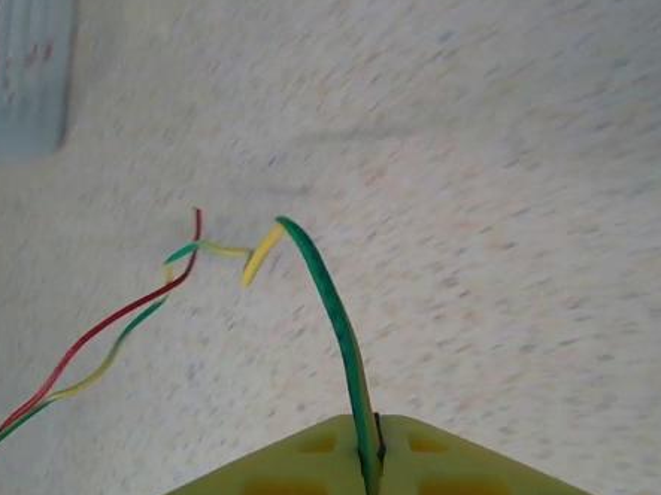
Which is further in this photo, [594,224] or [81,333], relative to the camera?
[81,333]

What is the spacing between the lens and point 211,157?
337 millimetres

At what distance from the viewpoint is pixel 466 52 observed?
0.239m

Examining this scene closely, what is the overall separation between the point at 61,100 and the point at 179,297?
0.204 m

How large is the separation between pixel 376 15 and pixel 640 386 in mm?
194

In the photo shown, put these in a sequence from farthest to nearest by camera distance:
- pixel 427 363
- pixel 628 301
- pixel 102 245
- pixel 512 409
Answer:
pixel 102 245, pixel 427 363, pixel 512 409, pixel 628 301

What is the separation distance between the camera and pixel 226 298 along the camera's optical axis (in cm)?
31.7

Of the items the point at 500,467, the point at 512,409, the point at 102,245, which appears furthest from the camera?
the point at 102,245

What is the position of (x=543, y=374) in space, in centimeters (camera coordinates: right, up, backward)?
(7.7, -4.6, -20.7)

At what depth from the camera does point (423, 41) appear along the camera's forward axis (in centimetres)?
25.4

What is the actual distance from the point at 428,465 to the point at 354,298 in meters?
0.191

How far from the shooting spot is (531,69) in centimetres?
22.0

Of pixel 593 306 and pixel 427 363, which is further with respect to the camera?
pixel 427 363

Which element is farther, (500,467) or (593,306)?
(593,306)

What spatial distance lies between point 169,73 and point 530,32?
235 millimetres

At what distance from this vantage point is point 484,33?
23.5 centimetres

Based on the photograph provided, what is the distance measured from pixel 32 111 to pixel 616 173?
38.6 cm

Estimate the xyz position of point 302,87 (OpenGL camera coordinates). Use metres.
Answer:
(-0.014, 0.082, -0.297)

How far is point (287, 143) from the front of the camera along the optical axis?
300 mm

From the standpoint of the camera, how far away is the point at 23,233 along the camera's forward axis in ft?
1.555

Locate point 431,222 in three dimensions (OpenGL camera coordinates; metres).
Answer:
(0.043, 0.010, -0.243)

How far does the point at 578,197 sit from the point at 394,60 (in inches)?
4.20

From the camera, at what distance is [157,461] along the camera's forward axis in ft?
1.117
